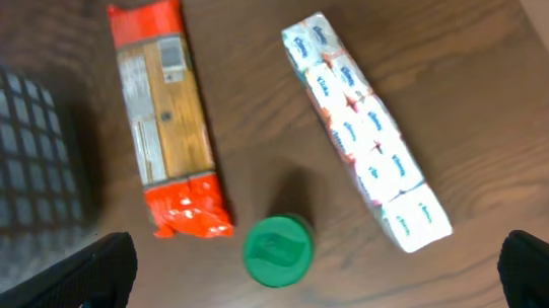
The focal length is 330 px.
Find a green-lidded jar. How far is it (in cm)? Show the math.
Pixel: (278, 246)
Edges: (278, 216), (278, 287)
Apparent size = 287 - 216 = 71 px
Actual size ≈ 6.5 cm
Distance from the camera = focal length * actual size / apparent size = 330 * 6.5 / 71 = 30.2 cm
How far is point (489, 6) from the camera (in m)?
0.443
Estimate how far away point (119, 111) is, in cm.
42.4
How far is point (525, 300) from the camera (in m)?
0.086
